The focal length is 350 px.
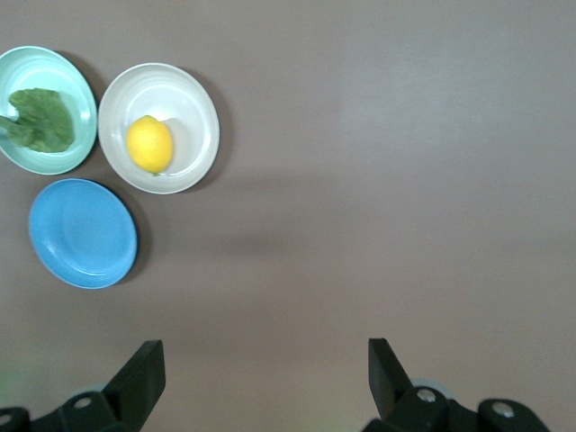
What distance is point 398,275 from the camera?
553 millimetres

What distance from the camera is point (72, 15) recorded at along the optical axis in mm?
539

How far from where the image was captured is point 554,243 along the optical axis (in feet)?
1.680

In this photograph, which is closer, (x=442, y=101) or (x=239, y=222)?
(x=442, y=101)

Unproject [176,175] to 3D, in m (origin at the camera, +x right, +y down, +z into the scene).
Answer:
(-0.182, -0.068, 0.560)

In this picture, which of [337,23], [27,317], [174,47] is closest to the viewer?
[337,23]

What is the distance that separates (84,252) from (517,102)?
730mm

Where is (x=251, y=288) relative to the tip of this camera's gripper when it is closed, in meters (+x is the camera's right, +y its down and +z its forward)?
(-0.055, 0.061, 0.427)

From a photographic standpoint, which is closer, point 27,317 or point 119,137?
point 119,137

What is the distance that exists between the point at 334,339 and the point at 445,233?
25.1 centimetres

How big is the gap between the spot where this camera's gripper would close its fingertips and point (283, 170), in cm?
40.3

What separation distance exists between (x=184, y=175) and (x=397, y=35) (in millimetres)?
378

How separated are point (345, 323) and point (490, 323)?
22.9 cm

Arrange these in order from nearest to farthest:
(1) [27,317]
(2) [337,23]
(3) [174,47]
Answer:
(2) [337,23] < (3) [174,47] < (1) [27,317]

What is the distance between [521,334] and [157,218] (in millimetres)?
619

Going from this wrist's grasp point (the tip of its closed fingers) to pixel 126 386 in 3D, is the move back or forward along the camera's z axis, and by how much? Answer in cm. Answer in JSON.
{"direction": "back", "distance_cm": 5.0}

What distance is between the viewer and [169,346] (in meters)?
0.636

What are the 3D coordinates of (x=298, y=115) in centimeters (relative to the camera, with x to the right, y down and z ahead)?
(1.2, -15.4, 52.5)

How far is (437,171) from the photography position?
1.686 ft

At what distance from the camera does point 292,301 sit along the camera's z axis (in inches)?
23.05

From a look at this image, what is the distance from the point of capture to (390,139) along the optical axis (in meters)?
0.514

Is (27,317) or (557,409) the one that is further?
(27,317)

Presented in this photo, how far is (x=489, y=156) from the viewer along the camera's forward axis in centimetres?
50.0

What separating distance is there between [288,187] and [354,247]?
0.141m

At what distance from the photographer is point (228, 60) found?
52.2cm

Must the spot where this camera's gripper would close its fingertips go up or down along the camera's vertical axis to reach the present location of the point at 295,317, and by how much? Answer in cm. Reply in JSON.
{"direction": "down", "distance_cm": 10.9}

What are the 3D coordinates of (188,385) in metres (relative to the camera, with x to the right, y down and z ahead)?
(-0.190, 0.315, 0.649)
